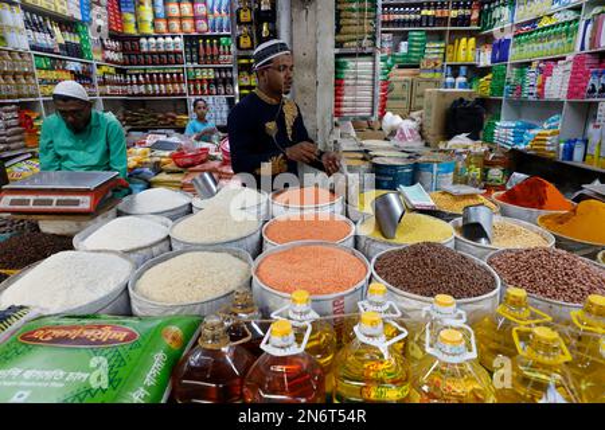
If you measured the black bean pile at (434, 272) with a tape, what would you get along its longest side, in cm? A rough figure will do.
39 cm
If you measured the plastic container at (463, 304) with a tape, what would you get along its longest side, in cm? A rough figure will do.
37 cm
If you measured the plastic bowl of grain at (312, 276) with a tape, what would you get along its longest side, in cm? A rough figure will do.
38 cm
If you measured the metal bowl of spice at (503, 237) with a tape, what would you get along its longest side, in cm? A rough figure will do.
40 cm
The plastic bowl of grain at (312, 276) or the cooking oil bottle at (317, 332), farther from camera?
the plastic bowl of grain
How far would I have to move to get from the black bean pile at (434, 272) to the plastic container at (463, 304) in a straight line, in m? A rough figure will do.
0.17 m
